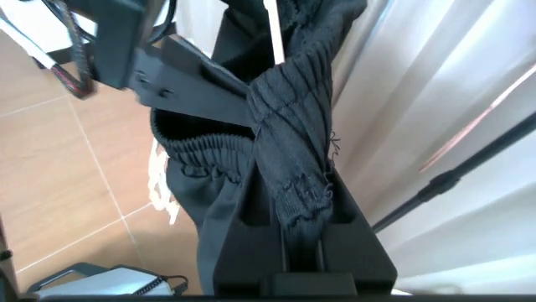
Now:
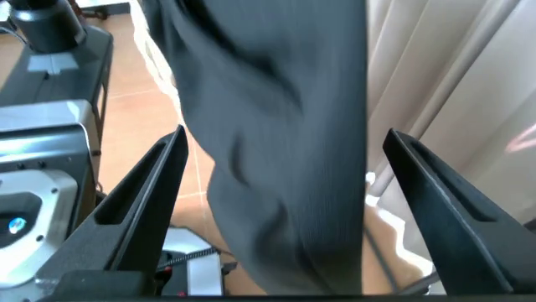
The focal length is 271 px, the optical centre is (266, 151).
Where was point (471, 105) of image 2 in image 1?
[362, 91]
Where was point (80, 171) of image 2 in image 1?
out of view
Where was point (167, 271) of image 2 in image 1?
out of view
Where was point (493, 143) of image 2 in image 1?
[383, 120]
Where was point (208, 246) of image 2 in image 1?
[153, 277]
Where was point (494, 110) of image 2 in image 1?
[379, 93]
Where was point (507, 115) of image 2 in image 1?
[389, 97]
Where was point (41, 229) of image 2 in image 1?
out of view
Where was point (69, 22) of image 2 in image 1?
out of view
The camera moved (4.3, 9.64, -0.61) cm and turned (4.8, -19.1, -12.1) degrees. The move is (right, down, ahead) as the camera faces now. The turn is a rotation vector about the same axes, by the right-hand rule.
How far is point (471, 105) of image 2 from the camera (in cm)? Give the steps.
Same point in image 1: (362, 91)
Lens distortion: small
Without the rotation = (362, 91) rotated by (-4.8, 19.1, 12.1) degrees = (491, 141)
Shift in y = 141 - 105 = 36 px
Pixels from centre = 141 - 151 = -10 px
Depth = (focal length · move down - pixels from centre · move ahead) / shift = (271 · 9.64 - (-10) · (-0.61)) / 36 = (2612.44 - 6.1) / 36 = 2606.34 / 36 = 72.4 cm
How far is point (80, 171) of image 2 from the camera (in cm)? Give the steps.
Same point in image 1: out of view, so can't triangulate
Estimated depth ≈ 37.1 cm
